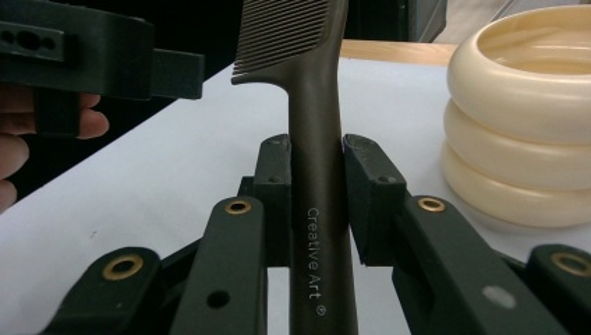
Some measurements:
The cup at pixel (522, 117) has a depth from the camera of 14cm.
The distance between the lens and the spot at pixel (416, 162) is 25cm.
Of the spot at pixel (379, 78) and the spot at pixel (317, 56), the shallower in depth is the spot at pixel (317, 56).
The cup at pixel (522, 117) and the spot at pixel (379, 78) sit about 24cm from each other.
Of the spot at pixel (449, 77) and the spot at pixel (108, 148), the shallower in depth is the spot at pixel (449, 77).
The spot at pixel (478, 165) appears at a camera distance of 18cm.
The distance of the spot at pixel (449, 77) from the spot at pixel (317, 56) is about 11cm.
